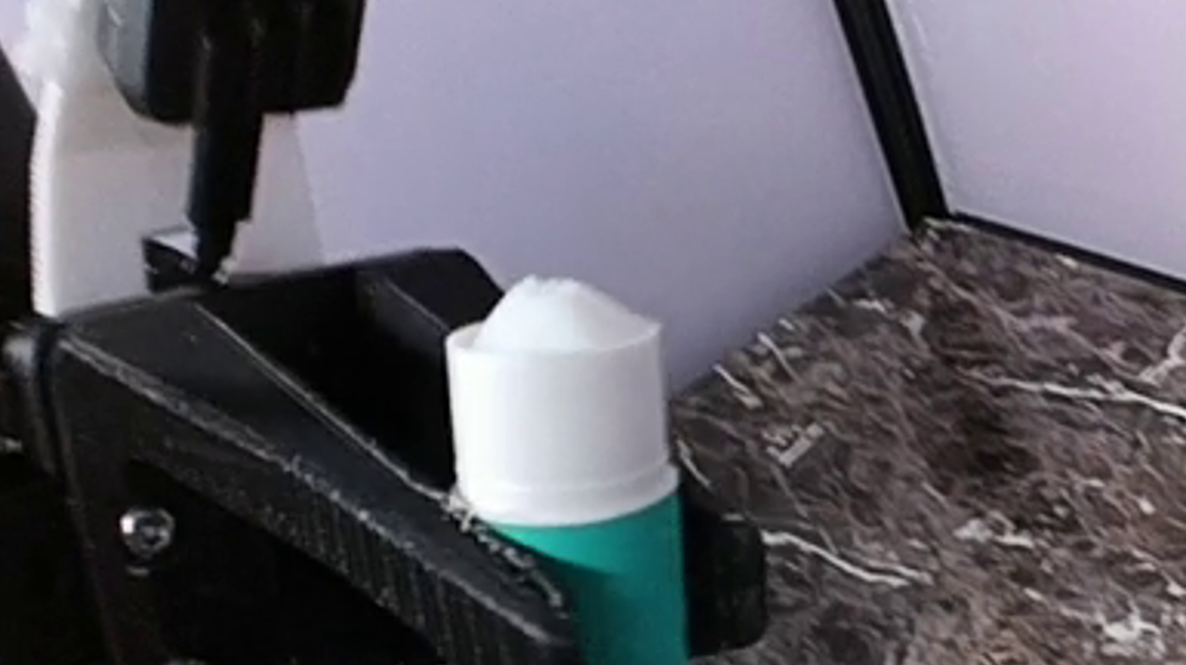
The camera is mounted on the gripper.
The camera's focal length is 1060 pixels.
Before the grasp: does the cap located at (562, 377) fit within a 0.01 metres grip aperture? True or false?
false

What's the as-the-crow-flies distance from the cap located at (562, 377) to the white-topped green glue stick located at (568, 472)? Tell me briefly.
Close to 0.009 metres.

